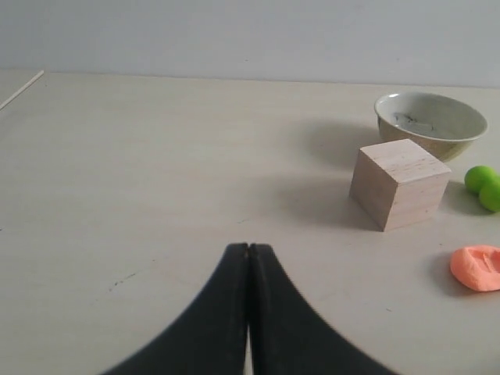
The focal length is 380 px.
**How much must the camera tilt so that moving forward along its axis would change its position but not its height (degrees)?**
About 39 degrees.

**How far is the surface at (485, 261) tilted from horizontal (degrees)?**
About 5 degrees.

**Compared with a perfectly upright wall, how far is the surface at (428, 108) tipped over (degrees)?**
About 16 degrees.

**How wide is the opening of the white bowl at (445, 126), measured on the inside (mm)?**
About 121 mm.

